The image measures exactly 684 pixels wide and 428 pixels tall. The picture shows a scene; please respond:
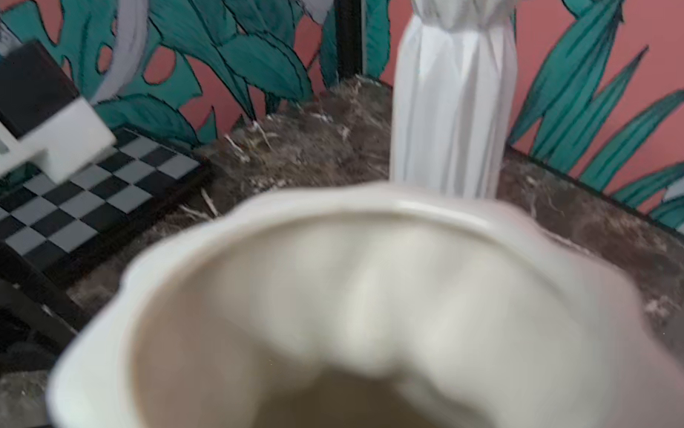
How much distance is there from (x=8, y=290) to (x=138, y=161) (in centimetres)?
39.2

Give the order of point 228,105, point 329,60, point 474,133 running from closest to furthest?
point 474,133, point 228,105, point 329,60

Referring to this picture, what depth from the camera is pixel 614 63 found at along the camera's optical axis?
0.491 meters

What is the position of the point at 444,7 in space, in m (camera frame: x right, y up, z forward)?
(0.057, 0.103, 0.285)

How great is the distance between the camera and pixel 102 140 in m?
0.198

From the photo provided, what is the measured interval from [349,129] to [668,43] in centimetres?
34.1

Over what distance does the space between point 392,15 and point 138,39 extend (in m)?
0.318

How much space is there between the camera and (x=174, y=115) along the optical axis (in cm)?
65.0

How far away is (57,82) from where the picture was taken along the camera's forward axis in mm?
190

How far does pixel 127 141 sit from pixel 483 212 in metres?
0.574

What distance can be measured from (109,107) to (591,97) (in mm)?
527

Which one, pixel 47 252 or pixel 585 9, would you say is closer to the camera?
pixel 47 252

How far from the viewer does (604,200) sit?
0.534m

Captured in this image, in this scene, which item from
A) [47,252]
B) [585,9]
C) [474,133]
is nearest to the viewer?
[474,133]

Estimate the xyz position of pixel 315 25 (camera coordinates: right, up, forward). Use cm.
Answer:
(-3.5, 24.3, 74.1)

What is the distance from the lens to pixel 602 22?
19.16 inches

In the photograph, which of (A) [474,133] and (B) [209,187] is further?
(B) [209,187]

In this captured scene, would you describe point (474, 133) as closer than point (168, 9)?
Yes

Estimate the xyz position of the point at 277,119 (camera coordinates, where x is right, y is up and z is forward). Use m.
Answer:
(-0.081, 0.109, 0.659)

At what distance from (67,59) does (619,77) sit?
1.831 feet

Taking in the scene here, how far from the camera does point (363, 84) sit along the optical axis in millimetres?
725

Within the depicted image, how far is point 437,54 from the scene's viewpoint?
0.294 meters

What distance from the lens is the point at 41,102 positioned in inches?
7.33
